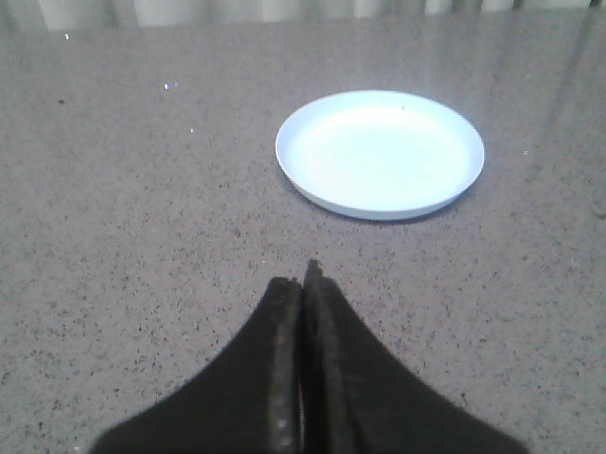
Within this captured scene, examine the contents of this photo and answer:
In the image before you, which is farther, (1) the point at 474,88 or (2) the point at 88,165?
(1) the point at 474,88

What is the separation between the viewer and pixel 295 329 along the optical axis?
0.317 ft

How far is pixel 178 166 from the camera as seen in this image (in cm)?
45.9

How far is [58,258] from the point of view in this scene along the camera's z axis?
1.250 feet

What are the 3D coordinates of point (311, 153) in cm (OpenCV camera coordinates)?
(0.8, -6.9, 46.3)

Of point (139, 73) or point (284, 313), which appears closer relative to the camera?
point (284, 313)

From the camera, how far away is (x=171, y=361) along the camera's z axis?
31.5cm

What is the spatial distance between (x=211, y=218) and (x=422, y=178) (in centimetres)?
18.5

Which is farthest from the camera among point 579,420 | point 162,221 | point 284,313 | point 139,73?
point 139,73

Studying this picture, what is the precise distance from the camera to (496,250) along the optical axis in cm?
37.0

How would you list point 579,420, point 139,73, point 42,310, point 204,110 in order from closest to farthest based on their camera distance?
point 579,420, point 42,310, point 204,110, point 139,73

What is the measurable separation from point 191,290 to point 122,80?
0.351 metres

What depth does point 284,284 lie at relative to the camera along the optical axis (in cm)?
12.1

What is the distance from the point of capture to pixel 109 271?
0.369 m

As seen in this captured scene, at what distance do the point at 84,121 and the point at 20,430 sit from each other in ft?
1.097

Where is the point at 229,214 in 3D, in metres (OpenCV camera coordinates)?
(-0.061, -0.010, 0.408)

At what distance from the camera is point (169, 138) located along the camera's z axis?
49.3 cm

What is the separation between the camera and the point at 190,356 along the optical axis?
31.6cm

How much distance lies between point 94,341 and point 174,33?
49.5cm

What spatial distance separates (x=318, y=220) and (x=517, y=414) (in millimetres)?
193

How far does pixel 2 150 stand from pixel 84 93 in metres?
0.120

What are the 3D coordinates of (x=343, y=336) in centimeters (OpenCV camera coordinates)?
(0.8, 2.0, 9.2)
